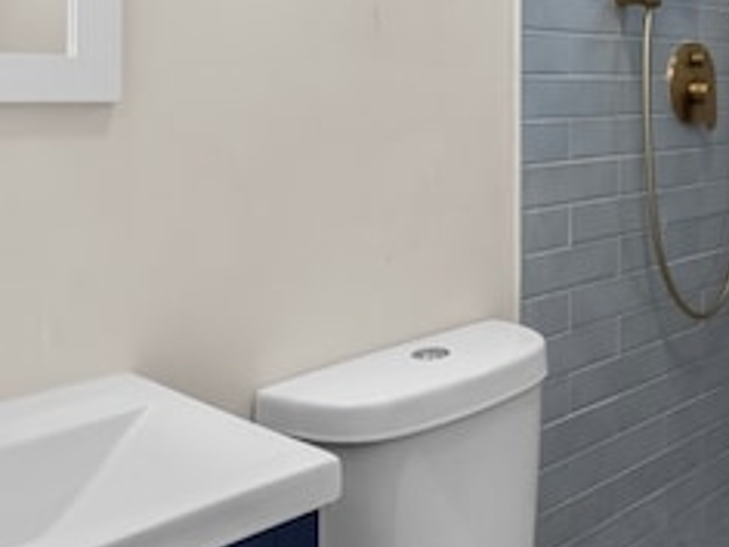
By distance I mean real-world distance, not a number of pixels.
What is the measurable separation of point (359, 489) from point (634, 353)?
0.83m

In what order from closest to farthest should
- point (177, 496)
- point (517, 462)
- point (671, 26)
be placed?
point (177, 496), point (517, 462), point (671, 26)

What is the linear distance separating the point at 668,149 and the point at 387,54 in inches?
29.6

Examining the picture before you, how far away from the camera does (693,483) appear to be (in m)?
2.07

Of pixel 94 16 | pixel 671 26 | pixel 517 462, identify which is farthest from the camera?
pixel 671 26

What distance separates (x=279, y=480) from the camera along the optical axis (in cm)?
91

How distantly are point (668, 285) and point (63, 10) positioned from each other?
125cm

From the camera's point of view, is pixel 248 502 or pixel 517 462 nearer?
pixel 248 502

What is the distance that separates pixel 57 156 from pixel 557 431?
101 centimetres

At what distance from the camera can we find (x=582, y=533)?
1.84 metres

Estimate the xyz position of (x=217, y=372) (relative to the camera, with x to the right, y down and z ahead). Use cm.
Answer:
(-17, 12, 130)

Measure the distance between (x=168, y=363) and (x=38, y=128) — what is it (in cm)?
32

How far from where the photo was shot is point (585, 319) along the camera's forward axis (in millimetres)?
1774

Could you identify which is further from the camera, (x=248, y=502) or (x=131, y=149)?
(x=131, y=149)

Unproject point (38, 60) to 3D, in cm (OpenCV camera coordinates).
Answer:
(-34, -24, 110)

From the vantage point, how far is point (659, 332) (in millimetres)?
1930

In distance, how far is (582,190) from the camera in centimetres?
173

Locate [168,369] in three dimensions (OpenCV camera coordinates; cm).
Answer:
(-23, 11, 126)

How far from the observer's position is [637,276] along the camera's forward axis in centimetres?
186

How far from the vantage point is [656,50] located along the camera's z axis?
1811 millimetres

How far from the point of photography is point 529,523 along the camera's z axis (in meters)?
1.42

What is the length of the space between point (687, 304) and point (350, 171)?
93cm

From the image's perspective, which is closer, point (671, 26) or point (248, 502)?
point (248, 502)
